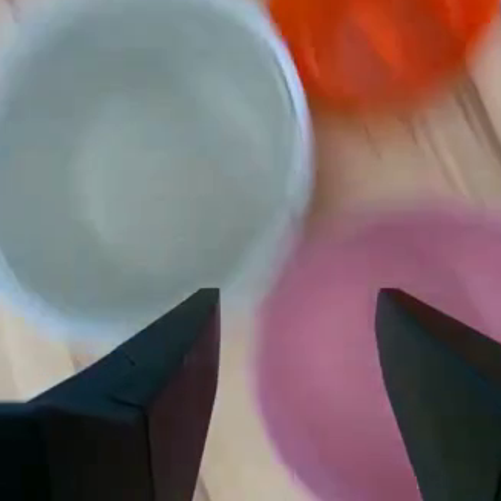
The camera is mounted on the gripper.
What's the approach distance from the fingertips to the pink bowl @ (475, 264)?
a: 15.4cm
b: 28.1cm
a
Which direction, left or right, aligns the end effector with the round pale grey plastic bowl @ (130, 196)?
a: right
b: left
b
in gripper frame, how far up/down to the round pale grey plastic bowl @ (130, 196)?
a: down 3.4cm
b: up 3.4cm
a
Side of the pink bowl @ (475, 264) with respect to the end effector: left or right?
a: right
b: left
a
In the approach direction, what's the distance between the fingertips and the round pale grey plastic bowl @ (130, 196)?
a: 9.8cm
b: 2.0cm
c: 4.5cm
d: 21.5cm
d
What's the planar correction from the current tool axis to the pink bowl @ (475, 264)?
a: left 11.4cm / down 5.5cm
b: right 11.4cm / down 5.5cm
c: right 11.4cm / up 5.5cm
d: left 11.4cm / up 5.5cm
b
